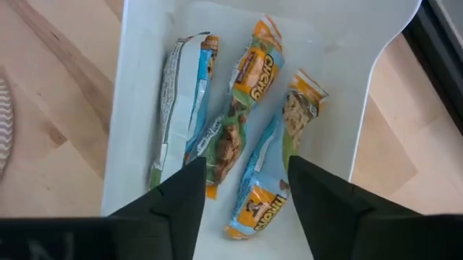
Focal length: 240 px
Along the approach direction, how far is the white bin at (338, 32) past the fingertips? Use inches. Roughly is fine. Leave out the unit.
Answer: 4
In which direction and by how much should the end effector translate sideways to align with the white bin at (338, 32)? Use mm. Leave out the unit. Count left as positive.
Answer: -70
